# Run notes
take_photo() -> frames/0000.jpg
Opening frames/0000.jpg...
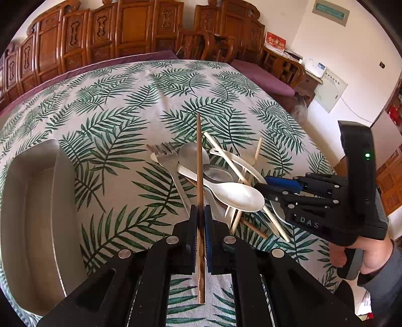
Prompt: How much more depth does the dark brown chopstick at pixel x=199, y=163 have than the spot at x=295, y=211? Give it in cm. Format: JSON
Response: {"value_cm": 3.4}

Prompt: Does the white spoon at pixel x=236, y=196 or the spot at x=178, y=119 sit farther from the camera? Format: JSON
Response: {"value": "spot at x=178, y=119"}

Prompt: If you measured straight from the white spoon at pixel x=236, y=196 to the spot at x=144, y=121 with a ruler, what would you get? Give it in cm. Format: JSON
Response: {"value_cm": 19.3}

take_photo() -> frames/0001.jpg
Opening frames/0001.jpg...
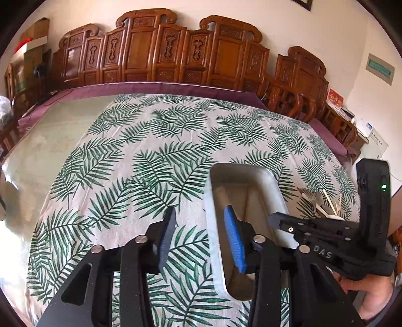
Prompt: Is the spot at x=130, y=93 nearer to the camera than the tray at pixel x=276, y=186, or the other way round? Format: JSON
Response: {"value": "tray at pixel x=276, y=186"}

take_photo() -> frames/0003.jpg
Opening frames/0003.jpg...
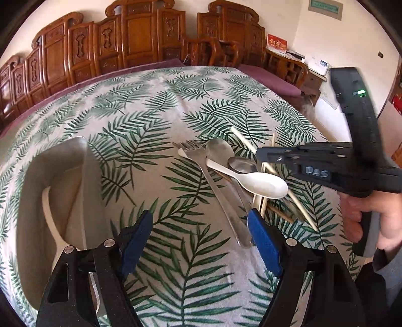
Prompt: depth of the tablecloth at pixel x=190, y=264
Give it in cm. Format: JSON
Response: {"value_cm": 13.6}

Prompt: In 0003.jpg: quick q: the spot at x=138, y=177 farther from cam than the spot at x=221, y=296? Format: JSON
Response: {"value": true}

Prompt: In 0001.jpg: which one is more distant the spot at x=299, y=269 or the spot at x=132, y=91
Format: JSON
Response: {"value": "spot at x=132, y=91"}

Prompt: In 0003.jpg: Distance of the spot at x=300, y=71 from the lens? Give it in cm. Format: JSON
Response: {"value_cm": 85.7}

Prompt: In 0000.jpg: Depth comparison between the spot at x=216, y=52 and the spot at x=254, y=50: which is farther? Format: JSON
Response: {"value": "spot at x=254, y=50"}

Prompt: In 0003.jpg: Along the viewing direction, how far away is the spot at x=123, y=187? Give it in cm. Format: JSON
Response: {"value_cm": 18.0}

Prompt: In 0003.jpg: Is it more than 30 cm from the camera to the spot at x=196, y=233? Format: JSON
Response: {"value": false}

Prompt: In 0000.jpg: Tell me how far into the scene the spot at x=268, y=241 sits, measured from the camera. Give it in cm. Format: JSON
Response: {"value_cm": 17.0}

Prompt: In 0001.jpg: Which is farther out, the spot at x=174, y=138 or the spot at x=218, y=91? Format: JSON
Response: {"value": "spot at x=218, y=91"}

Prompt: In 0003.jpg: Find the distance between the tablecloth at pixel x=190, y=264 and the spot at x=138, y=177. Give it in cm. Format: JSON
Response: {"value_cm": 12.5}

